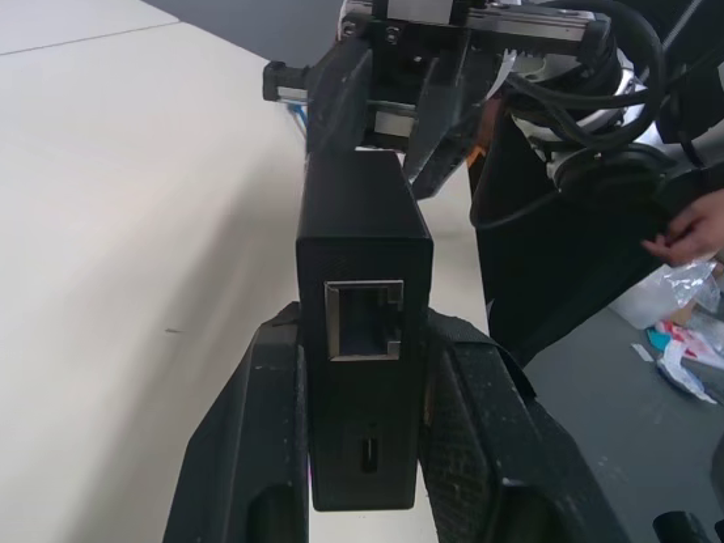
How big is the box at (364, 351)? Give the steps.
Real size ≈ 7.0 cm
Edge pixels: (364, 151), (364, 509)
Size in pixels = 509 − 151 = 358 px
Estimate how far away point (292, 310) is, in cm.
9.2
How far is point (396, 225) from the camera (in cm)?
7.8
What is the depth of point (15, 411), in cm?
16.4
